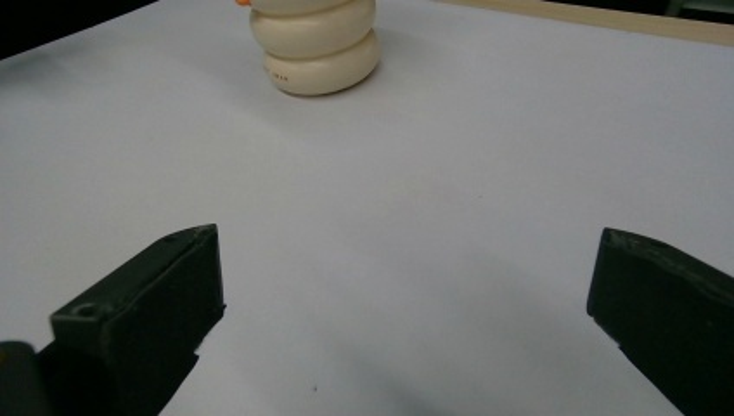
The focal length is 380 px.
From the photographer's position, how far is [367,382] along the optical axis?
16.0 centimetres

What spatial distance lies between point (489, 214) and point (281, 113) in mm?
188

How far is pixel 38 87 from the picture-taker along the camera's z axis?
1.319 feet

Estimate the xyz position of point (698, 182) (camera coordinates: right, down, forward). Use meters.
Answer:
(0.185, -0.014, 0.208)

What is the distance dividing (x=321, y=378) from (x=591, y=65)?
310 mm

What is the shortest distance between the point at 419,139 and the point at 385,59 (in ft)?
0.411

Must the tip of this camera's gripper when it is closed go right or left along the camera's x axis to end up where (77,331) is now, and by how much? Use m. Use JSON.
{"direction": "left", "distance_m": 0.050}

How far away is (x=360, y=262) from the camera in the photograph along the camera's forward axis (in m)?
0.201

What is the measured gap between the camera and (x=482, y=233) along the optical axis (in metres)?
0.204

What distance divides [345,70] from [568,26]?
0.221 m

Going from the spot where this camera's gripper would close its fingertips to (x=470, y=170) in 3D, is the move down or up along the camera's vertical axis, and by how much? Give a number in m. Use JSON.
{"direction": "up", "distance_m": 0.030}

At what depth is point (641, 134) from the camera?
9.46 inches

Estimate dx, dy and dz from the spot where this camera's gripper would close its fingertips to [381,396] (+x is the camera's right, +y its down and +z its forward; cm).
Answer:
(-0.3, 7.1, 4.3)

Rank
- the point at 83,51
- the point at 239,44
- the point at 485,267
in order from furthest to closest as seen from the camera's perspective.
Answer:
the point at 83,51
the point at 239,44
the point at 485,267

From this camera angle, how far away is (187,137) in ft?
0.996

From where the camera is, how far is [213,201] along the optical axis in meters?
0.248

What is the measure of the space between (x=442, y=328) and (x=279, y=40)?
232 mm

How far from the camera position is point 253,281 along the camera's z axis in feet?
0.662

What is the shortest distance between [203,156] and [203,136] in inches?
1.12

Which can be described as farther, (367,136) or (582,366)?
(367,136)

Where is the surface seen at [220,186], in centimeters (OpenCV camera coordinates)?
(-10.0, -1.5, 25.8)

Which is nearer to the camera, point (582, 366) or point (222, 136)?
point (582, 366)

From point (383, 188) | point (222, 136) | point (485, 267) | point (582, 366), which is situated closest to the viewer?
point (582, 366)

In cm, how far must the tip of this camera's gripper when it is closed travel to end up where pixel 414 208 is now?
11.2

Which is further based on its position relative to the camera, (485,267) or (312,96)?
(312,96)

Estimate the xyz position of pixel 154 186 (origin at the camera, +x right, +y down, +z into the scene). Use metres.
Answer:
(-0.151, -0.015, 0.267)

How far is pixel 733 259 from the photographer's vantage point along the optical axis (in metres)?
0.175
